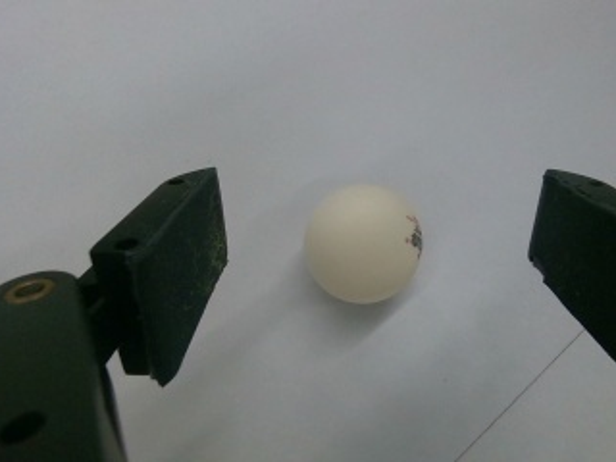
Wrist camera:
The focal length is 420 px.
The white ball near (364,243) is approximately 0.036 meters in width.
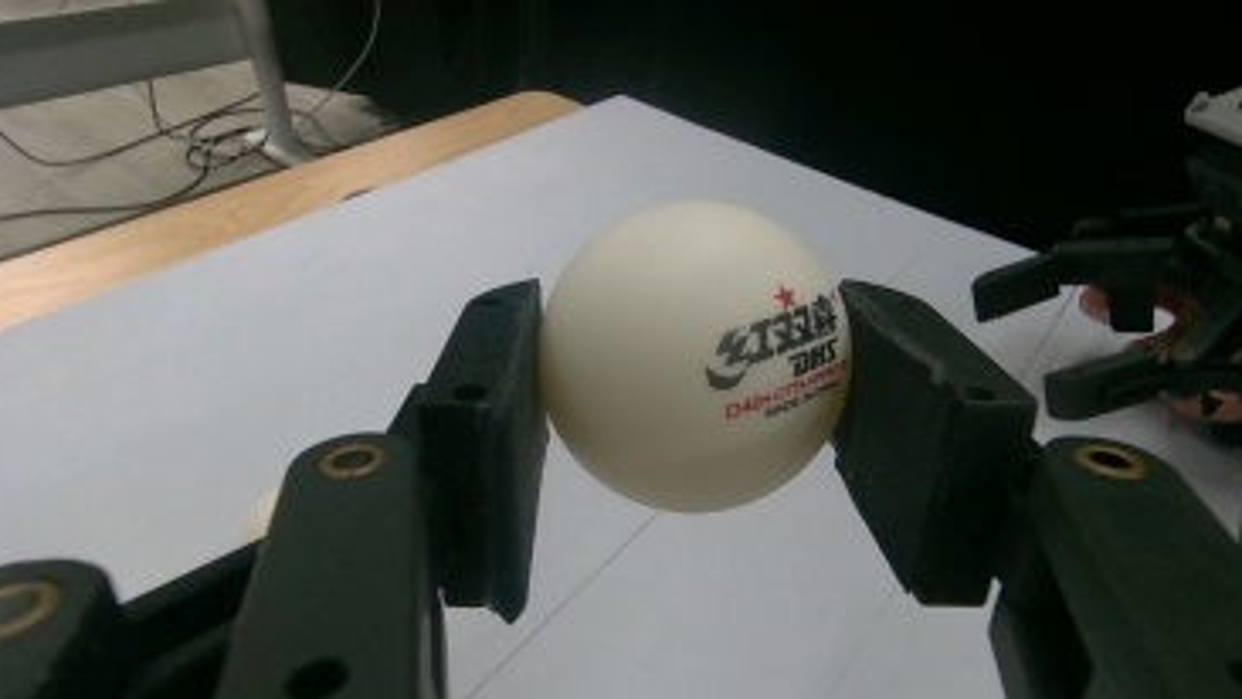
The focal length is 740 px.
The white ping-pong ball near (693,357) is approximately 0.043 meters in width.
